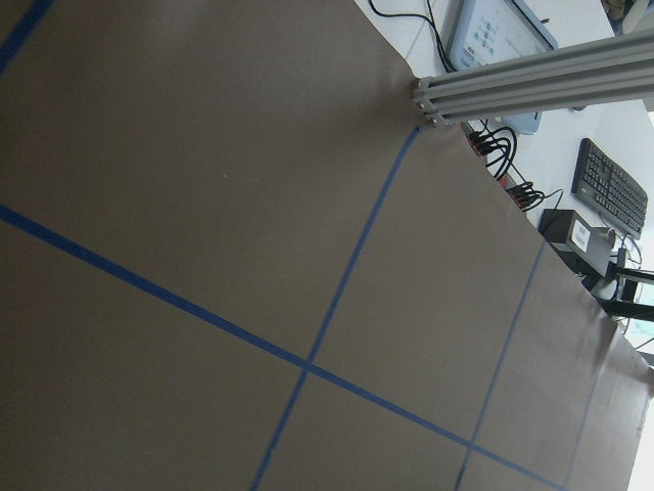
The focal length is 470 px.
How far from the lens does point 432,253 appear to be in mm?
698

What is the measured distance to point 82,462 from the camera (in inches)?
16.80

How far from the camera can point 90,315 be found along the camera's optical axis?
0.420 meters

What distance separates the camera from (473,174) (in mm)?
741

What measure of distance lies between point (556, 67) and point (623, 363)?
3.210 ft

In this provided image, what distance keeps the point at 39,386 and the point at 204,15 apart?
368 millimetres

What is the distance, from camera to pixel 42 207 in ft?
1.281

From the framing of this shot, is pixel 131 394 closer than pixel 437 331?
Yes

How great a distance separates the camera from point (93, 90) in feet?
1.330

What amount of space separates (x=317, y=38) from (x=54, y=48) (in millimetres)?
272

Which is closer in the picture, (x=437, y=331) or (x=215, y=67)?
(x=215, y=67)

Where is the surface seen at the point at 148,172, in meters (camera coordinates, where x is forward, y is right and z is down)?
(0.439, -0.165, -0.070)

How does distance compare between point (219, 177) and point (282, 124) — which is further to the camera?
point (282, 124)

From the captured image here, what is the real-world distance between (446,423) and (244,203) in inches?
19.51

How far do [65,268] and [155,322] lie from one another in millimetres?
95

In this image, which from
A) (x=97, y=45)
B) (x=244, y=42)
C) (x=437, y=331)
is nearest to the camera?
(x=97, y=45)

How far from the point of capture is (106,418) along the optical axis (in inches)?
17.18

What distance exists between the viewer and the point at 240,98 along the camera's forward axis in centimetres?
48.9

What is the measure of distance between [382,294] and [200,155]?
0.306 m

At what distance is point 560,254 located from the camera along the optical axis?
3.508ft

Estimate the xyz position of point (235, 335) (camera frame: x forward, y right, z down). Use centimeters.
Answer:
(51.0, -9.8, 9.4)

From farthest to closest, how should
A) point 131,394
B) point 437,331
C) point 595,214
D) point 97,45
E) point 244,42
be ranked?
1. point 595,214
2. point 437,331
3. point 244,42
4. point 131,394
5. point 97,45

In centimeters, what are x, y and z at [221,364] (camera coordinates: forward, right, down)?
(50.3, -11.2, 12.4)
